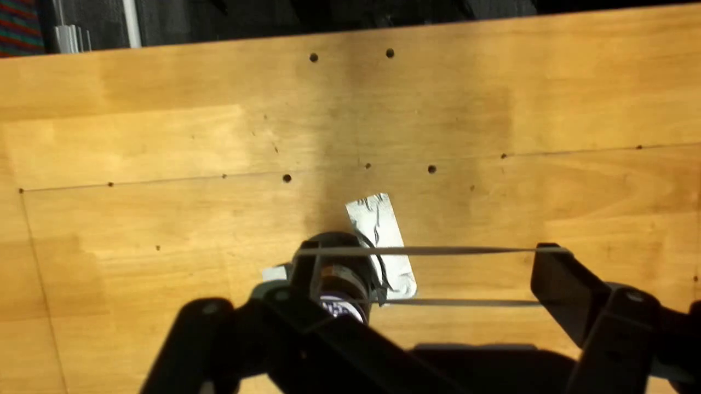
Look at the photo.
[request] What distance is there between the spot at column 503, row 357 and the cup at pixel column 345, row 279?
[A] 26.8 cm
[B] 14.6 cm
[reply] [A] 26.8 cm
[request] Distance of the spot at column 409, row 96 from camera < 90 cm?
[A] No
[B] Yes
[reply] [B] Yes
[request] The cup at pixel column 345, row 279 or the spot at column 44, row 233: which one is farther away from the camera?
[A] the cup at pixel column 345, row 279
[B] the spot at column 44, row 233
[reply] [B] the spot at column 44, row 233
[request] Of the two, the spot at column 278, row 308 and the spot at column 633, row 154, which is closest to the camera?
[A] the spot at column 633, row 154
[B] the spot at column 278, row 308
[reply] [B] the spot at column 278, row 308
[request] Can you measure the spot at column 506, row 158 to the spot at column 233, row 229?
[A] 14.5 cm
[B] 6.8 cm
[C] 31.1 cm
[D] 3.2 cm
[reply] [C] 31.1 cm
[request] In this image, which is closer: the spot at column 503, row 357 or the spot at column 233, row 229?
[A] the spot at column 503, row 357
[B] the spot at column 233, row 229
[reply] [A] the spot at column 503, row 357
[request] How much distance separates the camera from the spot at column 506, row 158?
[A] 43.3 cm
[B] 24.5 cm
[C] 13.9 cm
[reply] [A] 43.3 cm
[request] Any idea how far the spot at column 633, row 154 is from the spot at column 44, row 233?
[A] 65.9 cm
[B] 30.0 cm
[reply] [A] 65.9 cm
